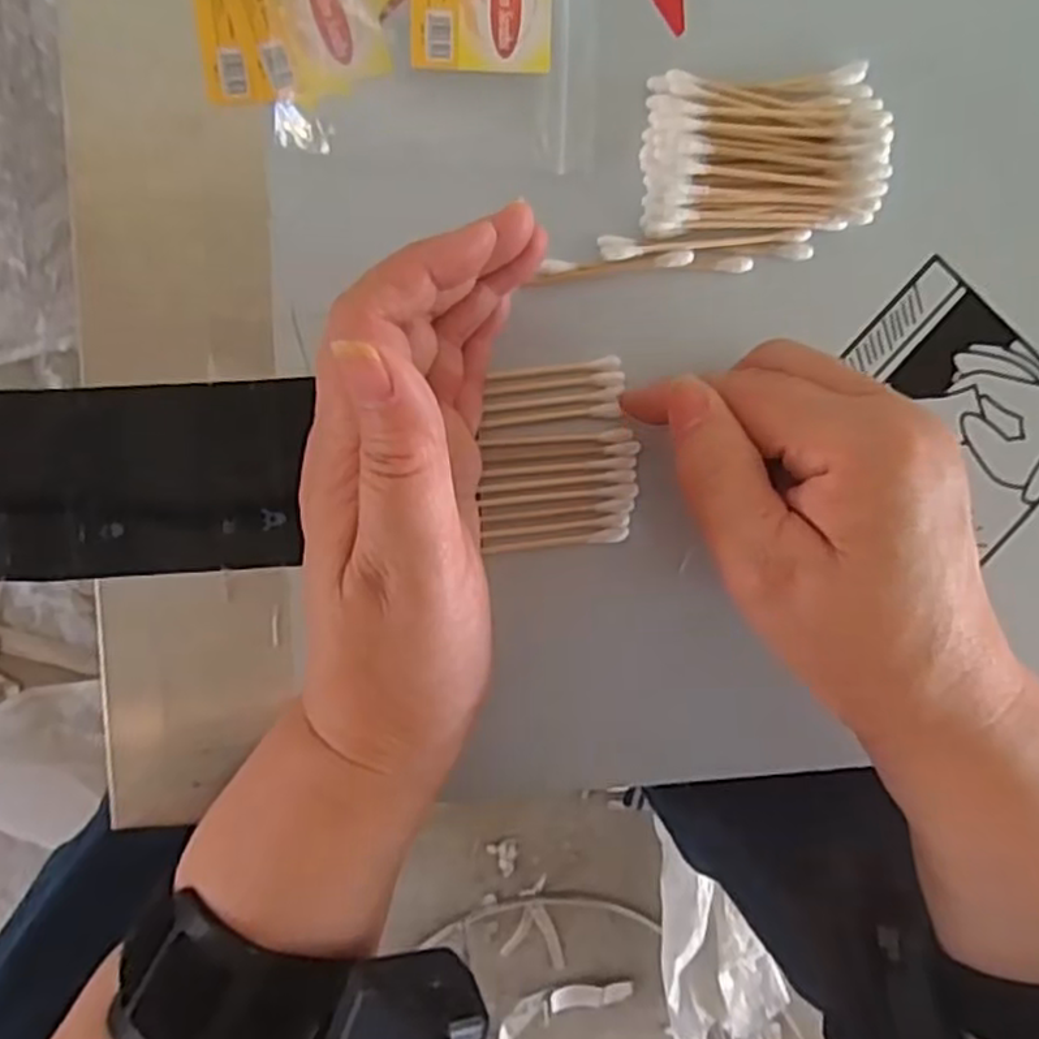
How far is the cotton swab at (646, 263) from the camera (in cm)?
28.3
